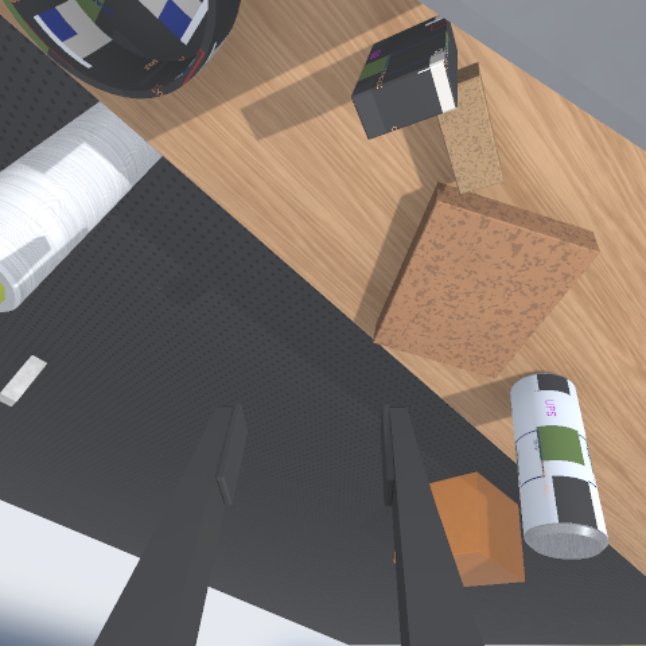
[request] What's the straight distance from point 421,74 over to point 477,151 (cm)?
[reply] 8.2
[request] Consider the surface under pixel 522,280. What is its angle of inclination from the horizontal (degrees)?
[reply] 0
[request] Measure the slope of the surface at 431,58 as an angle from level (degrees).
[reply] 89
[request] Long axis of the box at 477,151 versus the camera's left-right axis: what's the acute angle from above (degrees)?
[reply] 64
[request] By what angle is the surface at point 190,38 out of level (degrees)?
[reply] 0
